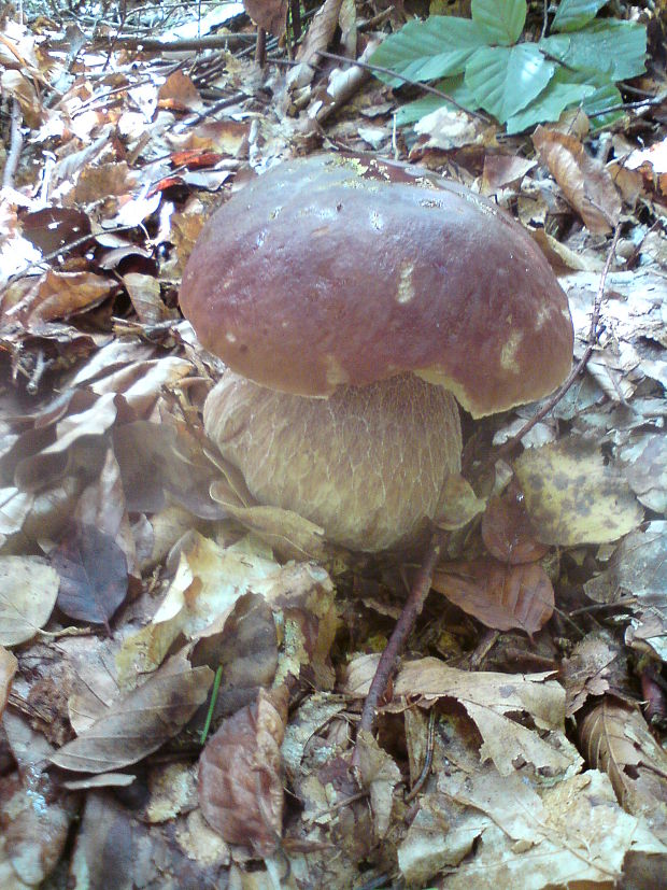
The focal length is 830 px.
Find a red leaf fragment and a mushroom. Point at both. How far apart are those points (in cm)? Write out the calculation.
Red leaf fragment: at (246, 775), depth ≈ 27.6 cm
Mushroom: at (367, 338), depth ≈ 29.6 cm
Offset across the image ≈ 15.3 cm
Depth offset = 29.6 − 27.6 = 2.0 cm
Distance = √(offset across the image² + depth offset²) = √(15.3² + 2.0²) = 15.4 cm
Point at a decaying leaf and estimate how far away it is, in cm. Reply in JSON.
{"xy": [487, 709], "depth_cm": 30.0}
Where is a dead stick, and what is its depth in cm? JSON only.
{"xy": [575, 369], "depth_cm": 41.6}
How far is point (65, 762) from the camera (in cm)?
26.9
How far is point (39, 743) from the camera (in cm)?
27.4
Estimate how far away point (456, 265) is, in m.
0.303
